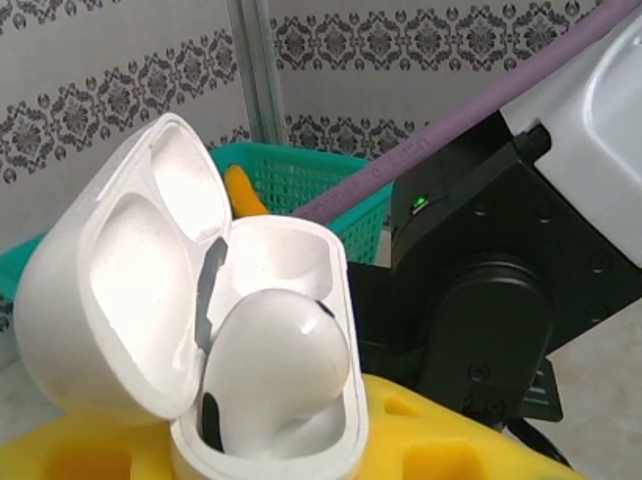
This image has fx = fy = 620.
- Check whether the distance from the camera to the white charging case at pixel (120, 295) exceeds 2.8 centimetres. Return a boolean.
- true
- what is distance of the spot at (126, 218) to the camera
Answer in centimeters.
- 7.2 centimetres
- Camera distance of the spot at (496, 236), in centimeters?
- 18.2 centimetres
